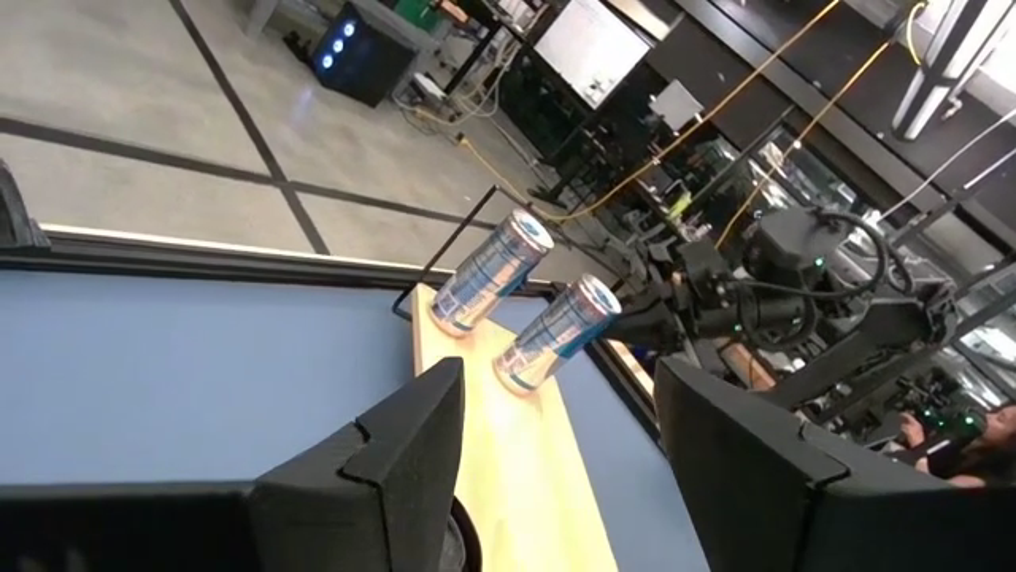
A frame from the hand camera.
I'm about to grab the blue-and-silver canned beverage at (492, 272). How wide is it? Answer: 4.8 cm
